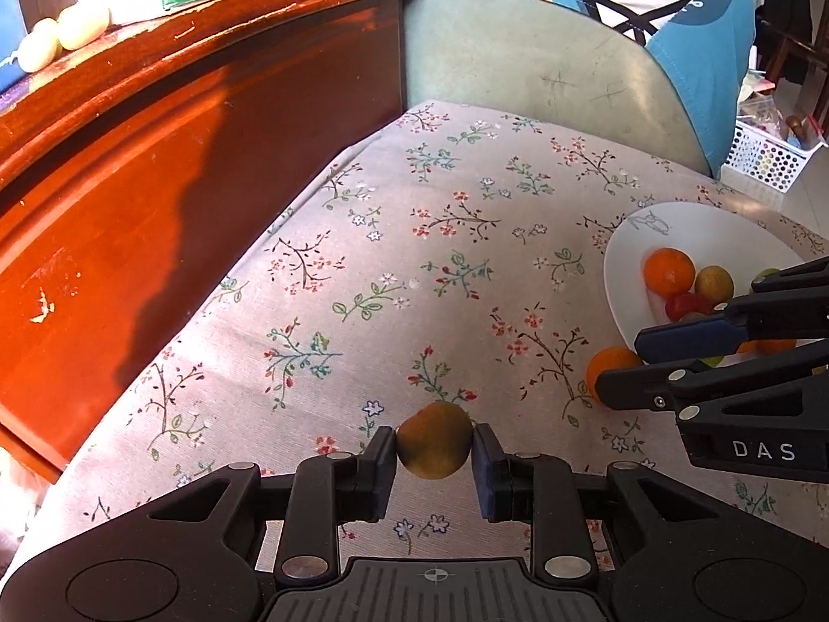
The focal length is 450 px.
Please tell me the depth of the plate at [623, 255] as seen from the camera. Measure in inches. 10.3 inches.
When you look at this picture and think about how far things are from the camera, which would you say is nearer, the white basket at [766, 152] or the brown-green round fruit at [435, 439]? The brown-green round fruit.
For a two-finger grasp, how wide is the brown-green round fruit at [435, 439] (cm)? 2.7 centimetres.
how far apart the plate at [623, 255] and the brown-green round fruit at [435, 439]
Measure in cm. 18.7 centimetres.
